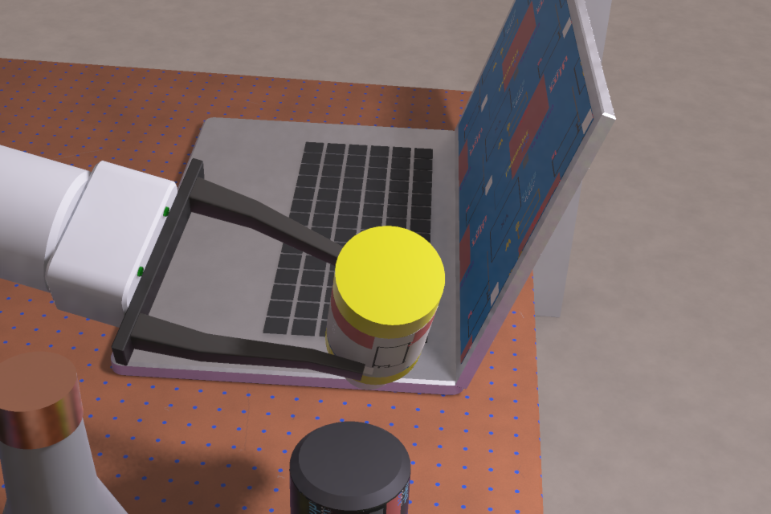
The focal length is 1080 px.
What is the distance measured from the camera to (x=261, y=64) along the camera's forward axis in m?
2.95

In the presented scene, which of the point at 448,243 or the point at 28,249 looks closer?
the point at 28,249

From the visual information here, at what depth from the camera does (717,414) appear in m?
1.87

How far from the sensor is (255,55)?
9.813 feet

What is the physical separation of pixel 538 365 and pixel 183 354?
1.51m

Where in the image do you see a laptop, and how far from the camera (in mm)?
[401,180], 899 mm

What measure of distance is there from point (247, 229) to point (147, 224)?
320 millimetres

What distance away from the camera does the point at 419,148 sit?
0.94 meters

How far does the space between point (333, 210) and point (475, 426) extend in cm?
24.7

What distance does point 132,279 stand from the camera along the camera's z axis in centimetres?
49.9

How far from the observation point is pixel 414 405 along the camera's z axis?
2.278ft

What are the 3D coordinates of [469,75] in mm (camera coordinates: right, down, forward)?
(228, -491, 2935)

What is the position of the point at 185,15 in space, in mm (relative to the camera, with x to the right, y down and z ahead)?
(-592, -713, 3200)

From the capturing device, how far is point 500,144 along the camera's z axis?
783 mm

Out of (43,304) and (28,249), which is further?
(43,304)

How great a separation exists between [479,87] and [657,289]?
1.34m

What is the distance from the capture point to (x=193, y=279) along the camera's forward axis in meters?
0.78

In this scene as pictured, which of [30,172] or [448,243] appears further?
[448,243]
